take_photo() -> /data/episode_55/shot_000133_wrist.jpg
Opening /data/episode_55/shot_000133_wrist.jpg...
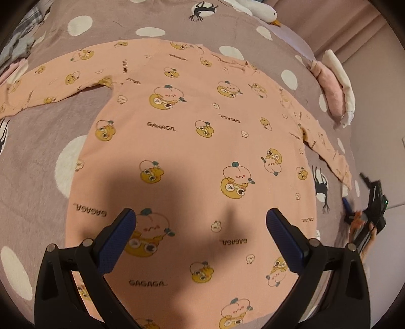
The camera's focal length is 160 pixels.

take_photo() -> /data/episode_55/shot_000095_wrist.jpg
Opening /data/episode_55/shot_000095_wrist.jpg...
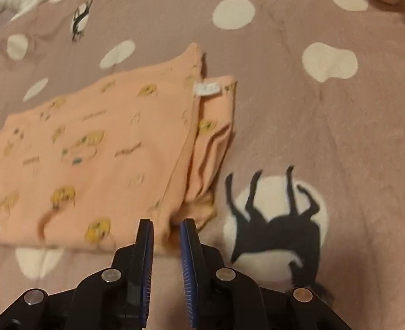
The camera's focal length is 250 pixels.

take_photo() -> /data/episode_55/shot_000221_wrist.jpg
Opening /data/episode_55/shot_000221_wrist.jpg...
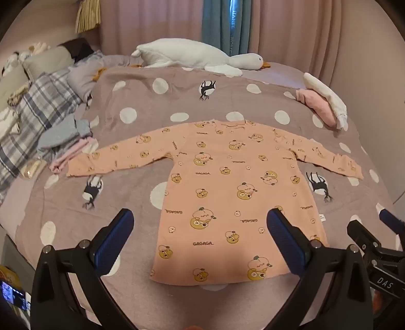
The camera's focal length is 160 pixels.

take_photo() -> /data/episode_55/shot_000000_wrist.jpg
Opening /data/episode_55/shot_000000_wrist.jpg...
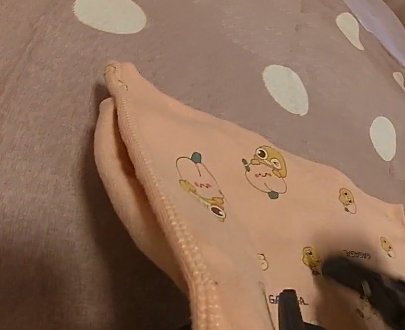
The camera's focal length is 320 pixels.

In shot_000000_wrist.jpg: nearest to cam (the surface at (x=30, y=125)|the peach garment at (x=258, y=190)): the surface at (x=30, y=125)
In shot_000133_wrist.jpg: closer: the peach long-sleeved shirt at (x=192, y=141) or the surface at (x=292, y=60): the peach long-sleeved shirt at (x=192, y=141)
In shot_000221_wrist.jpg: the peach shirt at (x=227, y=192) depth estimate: 0.338 meters
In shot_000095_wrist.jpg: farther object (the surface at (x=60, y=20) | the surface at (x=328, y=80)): the surface at (x=60, y=20)
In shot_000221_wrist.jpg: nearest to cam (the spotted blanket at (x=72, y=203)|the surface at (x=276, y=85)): the spotted blanket at (x=72, y=203)
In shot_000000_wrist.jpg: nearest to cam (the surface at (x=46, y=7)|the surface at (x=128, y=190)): the surface at (x=128, y=190)
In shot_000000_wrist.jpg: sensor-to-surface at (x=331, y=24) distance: 0.386 meters
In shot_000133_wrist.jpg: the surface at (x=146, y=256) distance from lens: 0.117 meters
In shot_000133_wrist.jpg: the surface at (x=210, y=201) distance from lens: 0.161 meters
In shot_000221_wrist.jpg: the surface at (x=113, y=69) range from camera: 0.529 meters
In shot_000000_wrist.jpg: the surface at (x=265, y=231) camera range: 0.200 meters
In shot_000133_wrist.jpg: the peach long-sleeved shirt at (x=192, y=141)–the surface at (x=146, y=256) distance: 0.131 meters
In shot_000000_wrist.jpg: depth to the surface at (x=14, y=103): 0.163 meters
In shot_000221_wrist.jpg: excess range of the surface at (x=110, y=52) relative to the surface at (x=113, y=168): 0.657 meters
